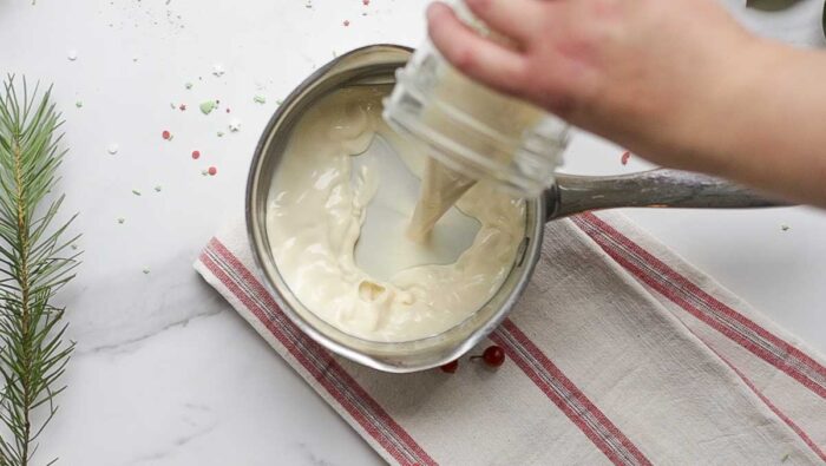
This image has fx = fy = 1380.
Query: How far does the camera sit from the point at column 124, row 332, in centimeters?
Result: 82.8 cm
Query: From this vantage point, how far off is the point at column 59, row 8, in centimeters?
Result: 83.0 cm
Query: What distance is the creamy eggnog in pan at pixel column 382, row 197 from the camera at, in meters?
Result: 0.808 m
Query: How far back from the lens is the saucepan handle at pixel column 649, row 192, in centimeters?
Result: 74.7 cm
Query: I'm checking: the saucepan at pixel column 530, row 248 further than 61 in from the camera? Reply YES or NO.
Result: NO
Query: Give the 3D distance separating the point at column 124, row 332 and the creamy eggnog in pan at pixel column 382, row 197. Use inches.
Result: 7.0 in
